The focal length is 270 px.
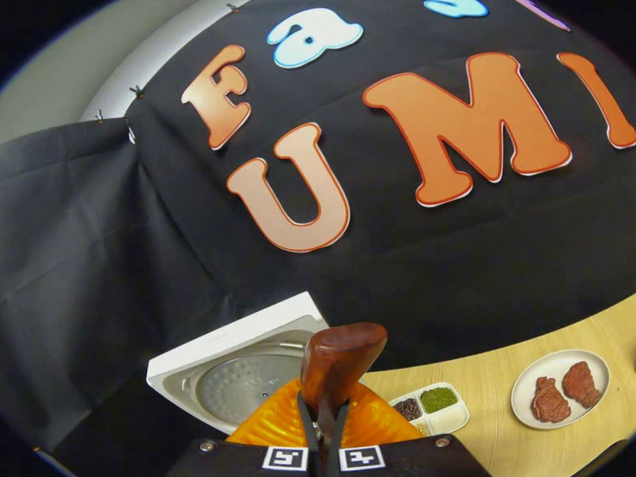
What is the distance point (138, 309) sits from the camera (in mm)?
578

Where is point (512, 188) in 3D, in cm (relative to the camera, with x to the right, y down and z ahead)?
(39.9, -12.6, 42.0)

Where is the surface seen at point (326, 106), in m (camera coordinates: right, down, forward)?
(0.019, -0.341, 0.521)

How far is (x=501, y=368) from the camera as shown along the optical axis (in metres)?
0.380

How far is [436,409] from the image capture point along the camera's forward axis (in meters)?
0.364

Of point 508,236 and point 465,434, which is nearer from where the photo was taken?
point 465,434

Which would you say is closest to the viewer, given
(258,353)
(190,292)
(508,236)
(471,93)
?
(258,353)

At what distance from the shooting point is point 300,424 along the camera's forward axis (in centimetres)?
8.0

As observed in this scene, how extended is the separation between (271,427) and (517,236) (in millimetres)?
587

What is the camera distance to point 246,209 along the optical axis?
74.5cm

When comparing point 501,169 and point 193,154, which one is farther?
point 193,154

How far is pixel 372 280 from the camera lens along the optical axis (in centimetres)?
63.1

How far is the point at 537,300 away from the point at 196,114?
112.9 centimetres

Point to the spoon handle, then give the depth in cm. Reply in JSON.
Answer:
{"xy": [338, 359], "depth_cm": 8.7}

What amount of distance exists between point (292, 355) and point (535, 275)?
1.866 ft

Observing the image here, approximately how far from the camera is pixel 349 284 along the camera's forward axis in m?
0.663

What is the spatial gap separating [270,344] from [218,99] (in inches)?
29.22

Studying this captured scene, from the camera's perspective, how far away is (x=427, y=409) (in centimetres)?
37.4
